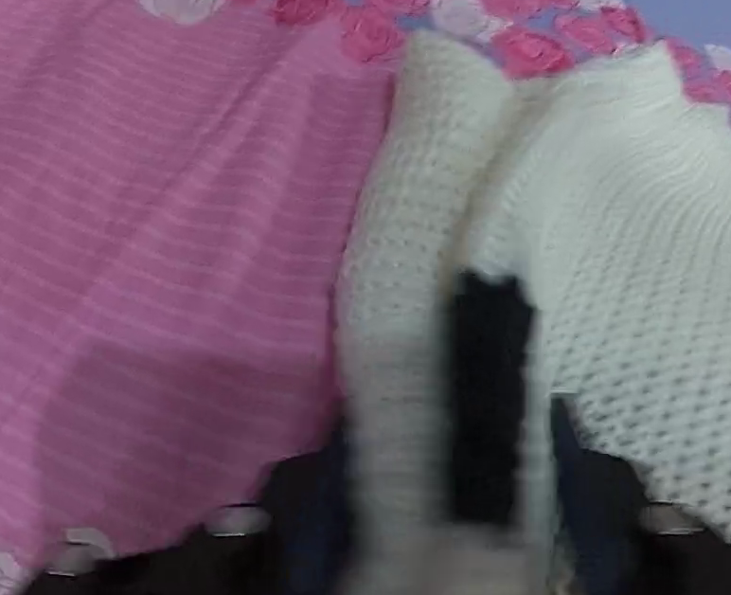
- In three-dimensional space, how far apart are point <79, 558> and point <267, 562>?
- 3.1 centimetres
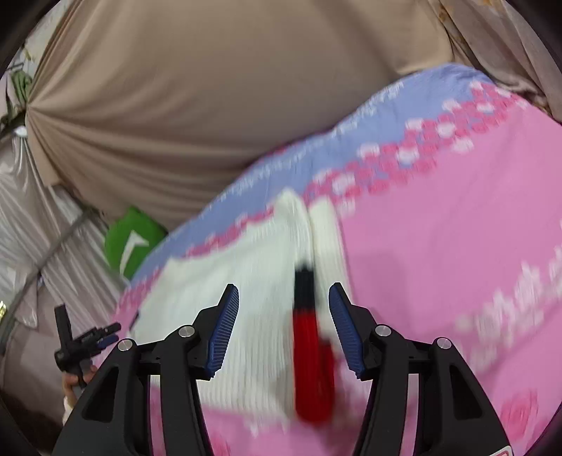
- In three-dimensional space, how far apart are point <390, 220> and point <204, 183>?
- 65.0 centimetres
